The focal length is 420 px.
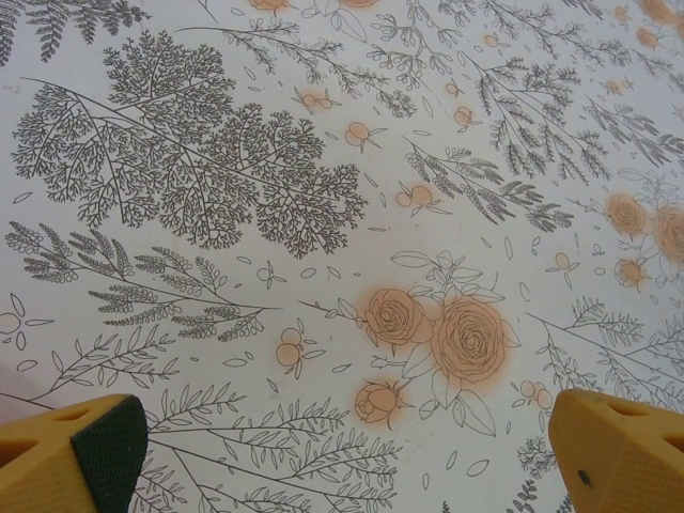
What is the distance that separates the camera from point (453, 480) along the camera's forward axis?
18.6cm

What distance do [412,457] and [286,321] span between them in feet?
0.267

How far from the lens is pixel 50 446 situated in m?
0.068

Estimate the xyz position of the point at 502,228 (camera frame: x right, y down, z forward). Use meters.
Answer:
(0.091, -0.016, 0.232)

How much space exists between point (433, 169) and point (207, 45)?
0.135m

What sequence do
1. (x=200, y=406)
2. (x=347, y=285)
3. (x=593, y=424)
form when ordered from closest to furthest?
(x=593, y=424), (x=200, y=406), (x=347, y=285)

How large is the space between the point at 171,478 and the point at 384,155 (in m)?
0.177

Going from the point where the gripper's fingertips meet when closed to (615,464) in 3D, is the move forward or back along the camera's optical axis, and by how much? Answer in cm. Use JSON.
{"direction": "back", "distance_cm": 2.1}

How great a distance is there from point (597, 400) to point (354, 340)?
119mm

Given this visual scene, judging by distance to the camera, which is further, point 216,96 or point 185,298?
point 216,96

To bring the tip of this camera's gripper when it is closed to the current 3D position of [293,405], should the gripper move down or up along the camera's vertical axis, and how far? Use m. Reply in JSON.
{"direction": "down", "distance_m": 0.028}

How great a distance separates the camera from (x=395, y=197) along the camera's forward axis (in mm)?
219

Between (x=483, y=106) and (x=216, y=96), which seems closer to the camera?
(x=216, y=96)

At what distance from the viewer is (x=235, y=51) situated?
0.716 ft

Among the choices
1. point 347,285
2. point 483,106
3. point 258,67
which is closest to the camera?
point 347,285

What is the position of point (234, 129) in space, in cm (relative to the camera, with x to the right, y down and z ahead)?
(-5.0, -6.2, 20.6)

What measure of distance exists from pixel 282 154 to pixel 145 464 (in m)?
0.146

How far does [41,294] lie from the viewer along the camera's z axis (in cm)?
16.4

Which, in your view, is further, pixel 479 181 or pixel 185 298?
pixel 479 181

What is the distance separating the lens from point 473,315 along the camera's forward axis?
0.212 m

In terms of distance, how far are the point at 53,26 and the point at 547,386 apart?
0.297 m

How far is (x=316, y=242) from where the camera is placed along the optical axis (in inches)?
7.90

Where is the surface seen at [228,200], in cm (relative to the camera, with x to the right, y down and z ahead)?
(-5.1, -2.6, 19.5)

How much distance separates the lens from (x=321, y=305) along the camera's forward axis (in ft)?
0.633

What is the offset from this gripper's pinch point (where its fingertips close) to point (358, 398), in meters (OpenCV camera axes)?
(0.007, 0.027, 0.092)

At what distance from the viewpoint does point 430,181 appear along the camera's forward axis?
0.228 meters

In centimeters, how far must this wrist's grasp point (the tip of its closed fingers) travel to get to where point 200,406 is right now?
9.7
